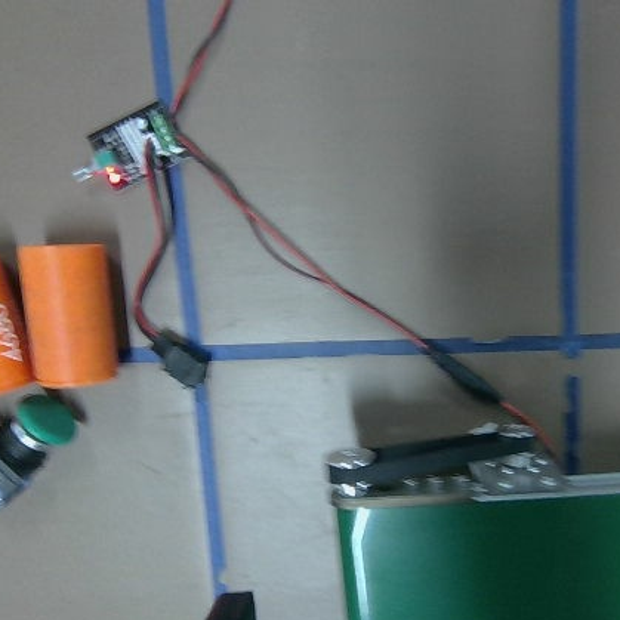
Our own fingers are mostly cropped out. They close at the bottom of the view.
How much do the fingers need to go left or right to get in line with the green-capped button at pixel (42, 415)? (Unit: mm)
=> Maybe 239 mm to the left.
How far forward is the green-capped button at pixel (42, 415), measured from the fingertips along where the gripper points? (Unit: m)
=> Estimated 0.262 m.
